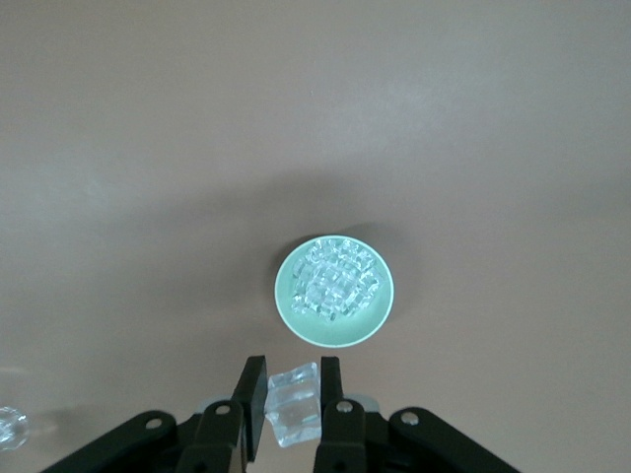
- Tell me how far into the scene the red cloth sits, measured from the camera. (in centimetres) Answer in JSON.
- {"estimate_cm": null}
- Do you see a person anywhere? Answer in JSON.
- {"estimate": false}
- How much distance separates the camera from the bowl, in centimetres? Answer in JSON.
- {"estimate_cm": 45.6}
